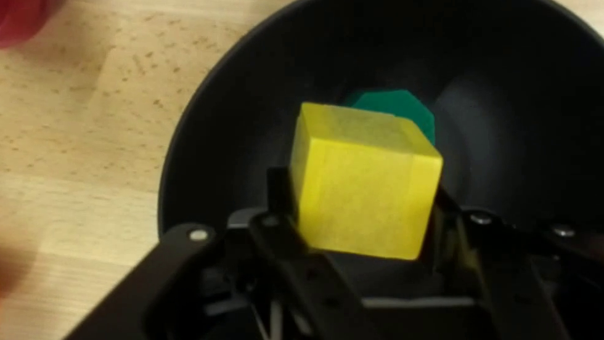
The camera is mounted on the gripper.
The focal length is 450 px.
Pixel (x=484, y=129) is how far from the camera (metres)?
0.208 metres
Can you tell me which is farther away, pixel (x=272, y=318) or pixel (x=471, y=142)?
pixel (x=471, y=142)
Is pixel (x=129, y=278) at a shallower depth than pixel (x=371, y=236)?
yes
